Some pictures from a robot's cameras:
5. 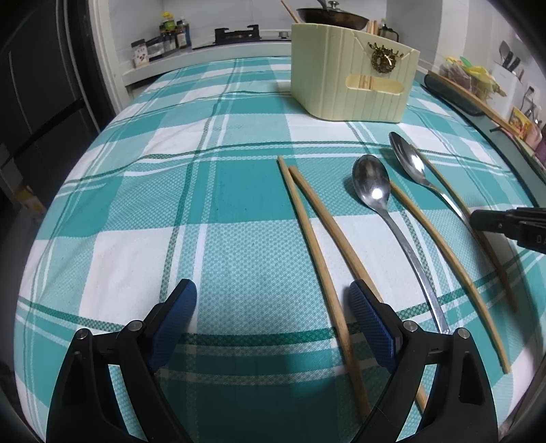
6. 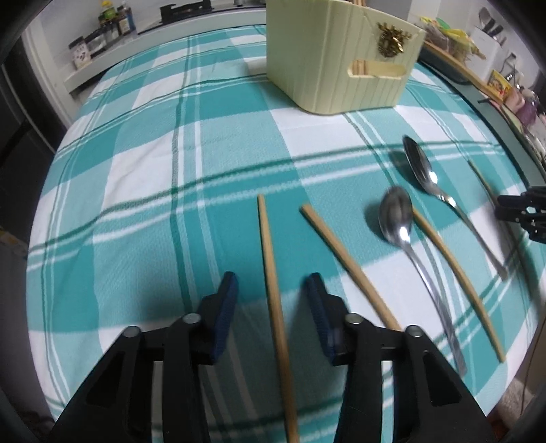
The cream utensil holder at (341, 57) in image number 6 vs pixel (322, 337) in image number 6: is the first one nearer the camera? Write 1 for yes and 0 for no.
0
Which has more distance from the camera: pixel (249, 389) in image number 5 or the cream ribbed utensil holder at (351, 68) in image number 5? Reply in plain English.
Farther: the cream ribbed utensil holder at (351, 68) in image number 5
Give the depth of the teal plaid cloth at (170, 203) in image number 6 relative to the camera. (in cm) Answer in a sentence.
The teal plaid cloth at (170, 203) in image number 6 sits about 14.7 centimetres away.
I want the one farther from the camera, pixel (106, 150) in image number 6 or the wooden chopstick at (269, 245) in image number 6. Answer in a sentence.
Pixel (106, 150) in image number 6, it's more distant.
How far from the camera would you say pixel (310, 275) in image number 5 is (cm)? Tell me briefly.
12.3 centimetres.
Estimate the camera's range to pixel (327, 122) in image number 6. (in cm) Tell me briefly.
19.0 centimetres from the camera.
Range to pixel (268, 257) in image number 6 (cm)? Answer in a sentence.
The depth is 13.1 centimetres.
